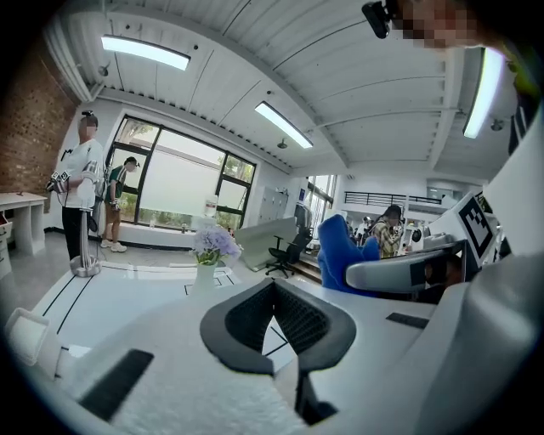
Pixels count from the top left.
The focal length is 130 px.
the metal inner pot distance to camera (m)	metal inner pot not found
